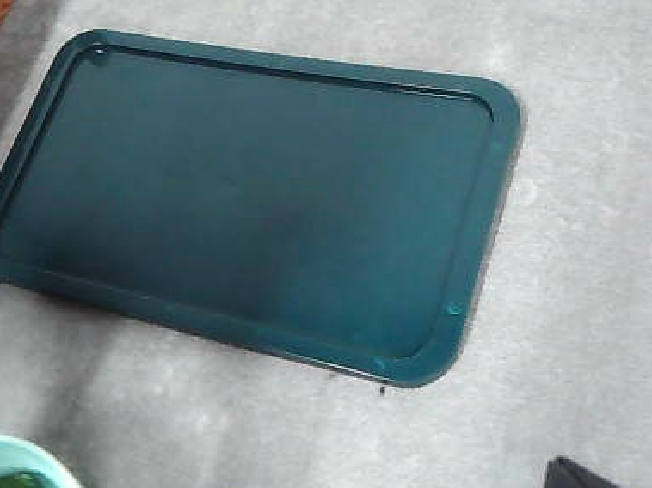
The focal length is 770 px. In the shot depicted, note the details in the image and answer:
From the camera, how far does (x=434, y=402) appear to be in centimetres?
34.8

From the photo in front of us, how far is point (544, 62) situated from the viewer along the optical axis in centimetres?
41.6

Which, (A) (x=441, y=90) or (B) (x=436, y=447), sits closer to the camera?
(B) (x=436, y=447)

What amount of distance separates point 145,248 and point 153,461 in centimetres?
11.3

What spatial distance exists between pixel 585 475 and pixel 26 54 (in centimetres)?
45.5

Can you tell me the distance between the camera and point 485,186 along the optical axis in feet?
1.256

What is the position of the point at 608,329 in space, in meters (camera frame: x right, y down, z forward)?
(0.123, 0.038, 0.351)

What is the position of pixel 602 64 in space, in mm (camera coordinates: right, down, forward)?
(137, -89, 410)

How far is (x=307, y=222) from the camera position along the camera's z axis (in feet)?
1.292

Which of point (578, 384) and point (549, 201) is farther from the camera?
point (549, 201)

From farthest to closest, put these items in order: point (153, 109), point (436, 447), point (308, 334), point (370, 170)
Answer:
point (153, 109) → point (370, 170) → point (308, 334) → point (436, 447)

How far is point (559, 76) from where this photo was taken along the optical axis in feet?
1.349

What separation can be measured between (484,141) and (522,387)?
4.90 inches

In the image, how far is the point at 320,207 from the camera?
396 mm

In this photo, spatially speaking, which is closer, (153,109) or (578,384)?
(578,384)

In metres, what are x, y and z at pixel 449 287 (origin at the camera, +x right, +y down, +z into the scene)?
(0.057, 0.020, 0.363)

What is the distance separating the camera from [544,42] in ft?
1.382

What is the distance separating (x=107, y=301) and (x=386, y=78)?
187 millimetres

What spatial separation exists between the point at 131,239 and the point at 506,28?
227 millimetres

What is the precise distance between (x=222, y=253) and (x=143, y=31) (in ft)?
0.540

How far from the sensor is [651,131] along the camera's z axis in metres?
0.390

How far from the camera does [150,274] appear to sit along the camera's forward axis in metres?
0.396

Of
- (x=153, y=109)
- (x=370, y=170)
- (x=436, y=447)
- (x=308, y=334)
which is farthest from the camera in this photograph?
(x=153, y=109)
